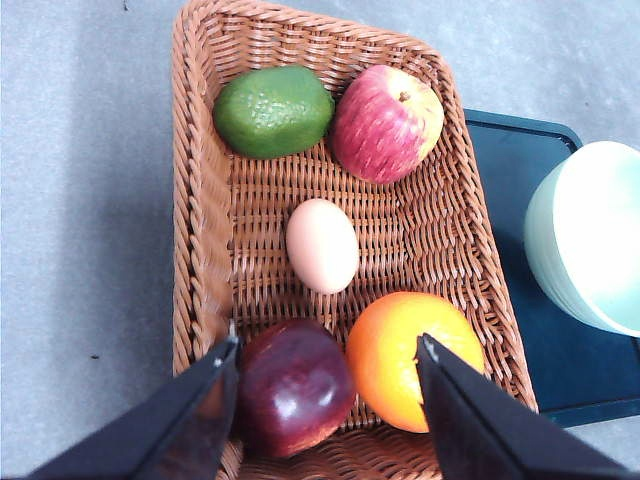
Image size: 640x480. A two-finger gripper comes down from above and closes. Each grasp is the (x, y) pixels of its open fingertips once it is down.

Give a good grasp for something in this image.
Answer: [[296, 195], [344, 312]]

